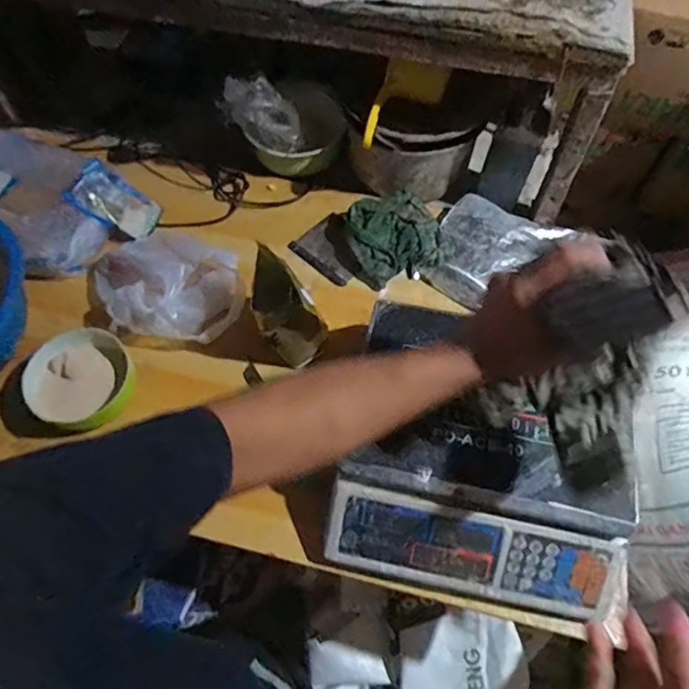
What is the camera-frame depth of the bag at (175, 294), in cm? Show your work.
Opposite edges: (87, 287), (244, 287)
True span across the line of sight ~ 22.4 cm
Apparent span = 244 - 87 = 157 px
Focal length ~ 530 px
Depth = focal length * true span / apparent span = 530 * 22.4 / 157 = 75.6 cm
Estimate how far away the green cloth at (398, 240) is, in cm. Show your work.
Opposite edges: (349, 250), (437, 222)
True span across the line of sight ~ 14.6 cm
Apparent span = sqrt((437 - 349)**2 + (250 - 222)**2) = 92 px
Depth = focal length * true span / apparent span = 530 * 14.6 / 92 = 84.1 cm
